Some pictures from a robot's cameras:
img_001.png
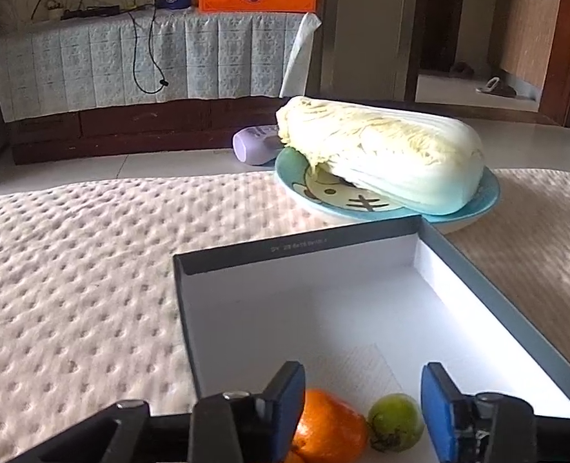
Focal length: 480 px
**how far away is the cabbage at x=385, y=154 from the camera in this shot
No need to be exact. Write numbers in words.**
thirty-nine centimetres

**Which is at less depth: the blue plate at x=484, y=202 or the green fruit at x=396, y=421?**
the green fruit

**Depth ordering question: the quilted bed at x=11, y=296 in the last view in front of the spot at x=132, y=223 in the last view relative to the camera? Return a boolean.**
true

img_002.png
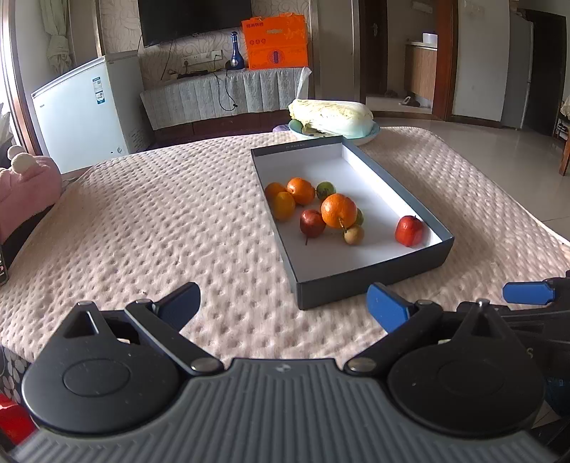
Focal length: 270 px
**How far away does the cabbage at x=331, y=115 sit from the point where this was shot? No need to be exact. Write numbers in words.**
fifty-two centimetres

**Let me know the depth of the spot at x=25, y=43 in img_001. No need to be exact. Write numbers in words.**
one hundred forty-seven centimetres

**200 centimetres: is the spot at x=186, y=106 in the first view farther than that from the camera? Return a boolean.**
false

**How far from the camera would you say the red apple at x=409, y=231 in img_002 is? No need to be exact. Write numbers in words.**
twenty-seven centimetres

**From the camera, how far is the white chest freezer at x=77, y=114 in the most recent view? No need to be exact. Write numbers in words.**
one hundred thirty-six centimetres

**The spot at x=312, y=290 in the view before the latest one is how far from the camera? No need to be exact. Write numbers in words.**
thirty-two centimetres

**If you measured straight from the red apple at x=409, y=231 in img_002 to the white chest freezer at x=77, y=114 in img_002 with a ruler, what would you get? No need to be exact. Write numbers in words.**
two hundred twelve centimetres

